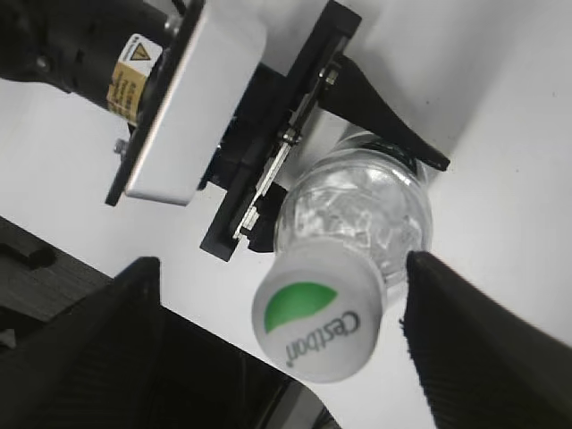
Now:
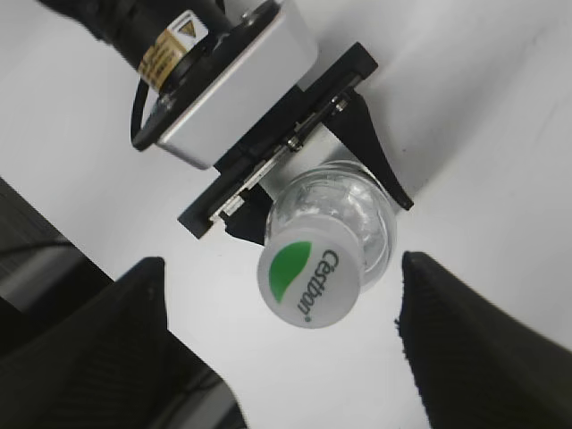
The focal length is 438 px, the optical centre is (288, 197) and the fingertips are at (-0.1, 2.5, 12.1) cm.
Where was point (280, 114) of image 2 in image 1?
[261, 109]
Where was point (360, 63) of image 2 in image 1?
[341, 23]
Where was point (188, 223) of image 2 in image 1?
[211, 249]
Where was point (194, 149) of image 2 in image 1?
[164, 188]
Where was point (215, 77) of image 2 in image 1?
[159, 105]
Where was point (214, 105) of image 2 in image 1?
[167, 136]
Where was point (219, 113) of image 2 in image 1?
[176, 144]
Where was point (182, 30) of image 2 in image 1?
[135, 57]
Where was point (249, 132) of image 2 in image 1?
[224, 144]
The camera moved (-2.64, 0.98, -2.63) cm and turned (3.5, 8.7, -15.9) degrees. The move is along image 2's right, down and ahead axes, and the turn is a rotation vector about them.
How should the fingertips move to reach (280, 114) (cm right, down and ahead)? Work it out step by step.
Match in image 1: (261, 109)
Lens distortion: small
With the camera's turn undone = (261, 109) rotated by (-3.5, -8.7, 15.9) degrees = (216, 122)
Parallax in x = 216 - 280 = -64 px
Pixels from centre = 216 - 288 = -72 px
Depth = (focal length · move right - pixels from centre · move ahead) / parallax = (438 · (-2.64) - (-72) · (-2.63)) / (-64) = (-1156.32 - 189.36) / (-64) = -1345.68 / (-64) = 21.0 cm
Right of the camera = (x - centre x) · depth / focal length = (280 - 288) · 21.0 / 438 = -0.4 cm
Down from the camera = (y - centre y) · depth / focal length = (114 - 197) · 21.0 / 438 = -4.0 cm
Offset = (right, down, depth) - fingertips = (-0.4, -4.0, 21.0) - (-0.1, 2.5, 12.1) = (-0.3, -6.5, 8.9) cm
Would closing now pinch that exact spot? no
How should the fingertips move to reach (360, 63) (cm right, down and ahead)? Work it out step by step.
Match in image 1: (341, 23)
Lens distortion: small
With the camera's turn undone = (341, 23) rotated by (-3.5, -8.7, 15.9) degrees = (315, 66)
Parallax in x = 315 - 360 = -45 px
Pixels from centre = 315 - 288 = 27 px
Depth = (focal length · move right - pixels from centre · move ahead) / parallax = (438 · (-2.64) - 27 · (-2.63)) / (-45) = (-1156.32 - (-71.01)) / (-45) = -1085.31 / (-45) = 24.1 cm
Right of the camera = (x - centre x) · depth / focal length = (360 - 288) · 24.1 / 438 = 4.0 cm
Down from the camera = (y - centre y) · depth / focal length = (63 - 197) · 24.1 / 438 = -7.4 cm
Offset = (right, down, depth) - fingertips = (4.0, -7.4, 24.1) - (-0.1, 2.5, 12.1) = (4.1, -9.9, 12.0) cm
Would closing now pinch that exact spot? no
